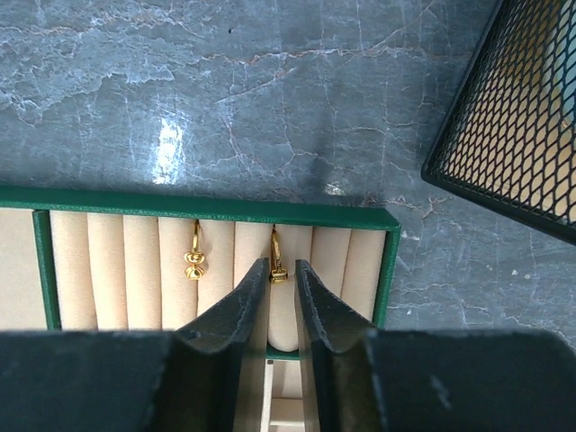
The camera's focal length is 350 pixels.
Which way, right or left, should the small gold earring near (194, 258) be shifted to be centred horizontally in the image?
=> Right
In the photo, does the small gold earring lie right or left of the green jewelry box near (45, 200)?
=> Right
